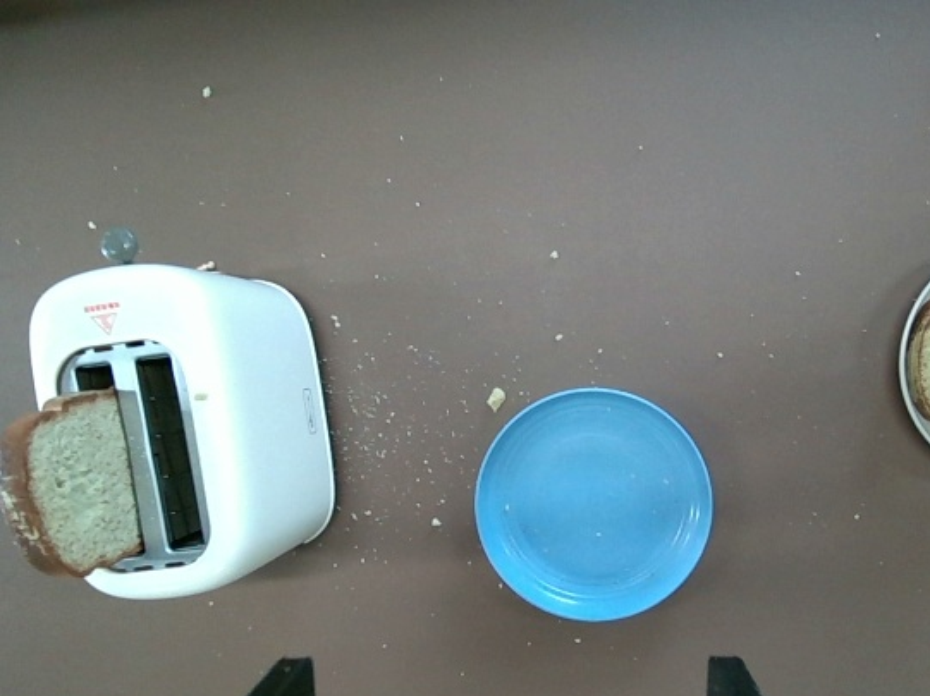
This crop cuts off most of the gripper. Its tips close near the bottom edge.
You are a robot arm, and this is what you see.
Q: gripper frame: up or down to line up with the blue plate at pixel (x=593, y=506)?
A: down
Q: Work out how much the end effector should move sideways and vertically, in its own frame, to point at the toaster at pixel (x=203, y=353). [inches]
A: 8.4 inches to the left, 3.2 inches up
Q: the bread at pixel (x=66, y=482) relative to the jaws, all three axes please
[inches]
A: 10.8 inches to the left, 0.3 inches up, 8.7 inches forward
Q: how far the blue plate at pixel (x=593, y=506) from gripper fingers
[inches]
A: ~16.2 inches
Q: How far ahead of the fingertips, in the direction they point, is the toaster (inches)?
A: ~10.4 inches
